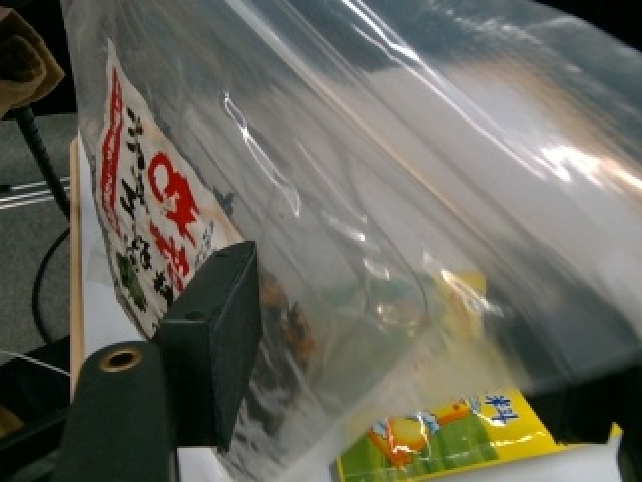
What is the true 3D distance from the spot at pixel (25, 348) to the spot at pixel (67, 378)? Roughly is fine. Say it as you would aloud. eight hundred five millimetres
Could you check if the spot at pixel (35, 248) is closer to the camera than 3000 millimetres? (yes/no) yes
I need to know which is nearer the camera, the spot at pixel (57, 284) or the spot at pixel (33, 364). the spot at pixel (33, 364)
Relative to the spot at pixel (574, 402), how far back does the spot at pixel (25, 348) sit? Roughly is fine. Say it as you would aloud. nine hundred eighty-three millimetres
